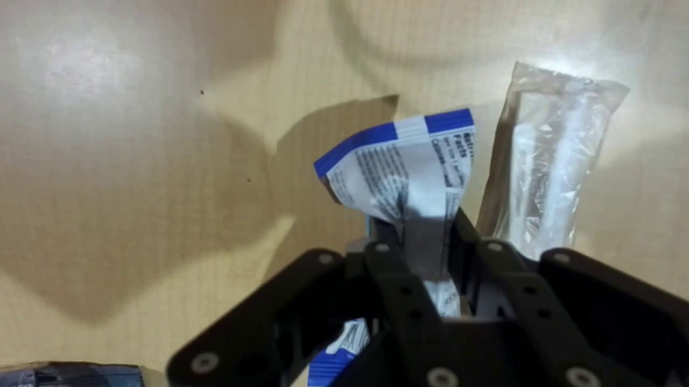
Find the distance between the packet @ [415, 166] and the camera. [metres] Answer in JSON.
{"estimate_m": 0.152}

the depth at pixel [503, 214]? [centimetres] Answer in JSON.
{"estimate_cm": 22.2}

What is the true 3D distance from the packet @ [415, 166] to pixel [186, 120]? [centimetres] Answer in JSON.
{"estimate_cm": 13.2}

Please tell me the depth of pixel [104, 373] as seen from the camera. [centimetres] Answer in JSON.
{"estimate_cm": 25.5}

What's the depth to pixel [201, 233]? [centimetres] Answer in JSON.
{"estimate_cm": 23.2}

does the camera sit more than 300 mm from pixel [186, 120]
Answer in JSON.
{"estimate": false}

